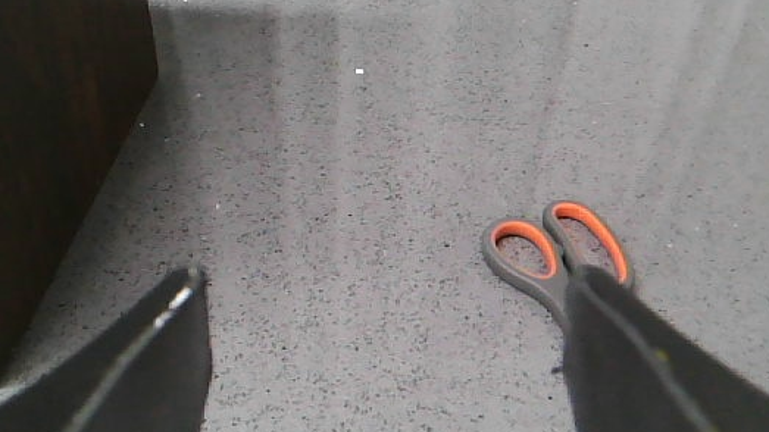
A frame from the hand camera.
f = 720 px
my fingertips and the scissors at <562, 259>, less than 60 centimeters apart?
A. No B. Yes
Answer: B
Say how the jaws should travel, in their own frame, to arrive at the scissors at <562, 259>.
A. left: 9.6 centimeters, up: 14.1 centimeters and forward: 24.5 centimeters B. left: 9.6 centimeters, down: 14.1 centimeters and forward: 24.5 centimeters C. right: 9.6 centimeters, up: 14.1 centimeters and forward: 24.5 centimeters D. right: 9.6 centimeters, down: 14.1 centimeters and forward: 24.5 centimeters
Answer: D
